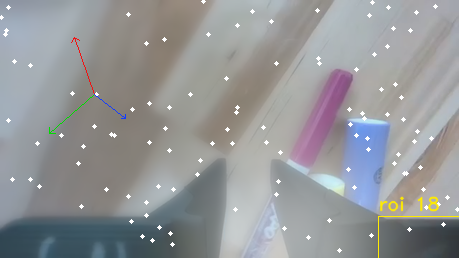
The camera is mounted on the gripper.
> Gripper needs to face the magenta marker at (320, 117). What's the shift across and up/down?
right 3.1cm and up 2.5cm
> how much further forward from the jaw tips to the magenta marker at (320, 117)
~0.7cm
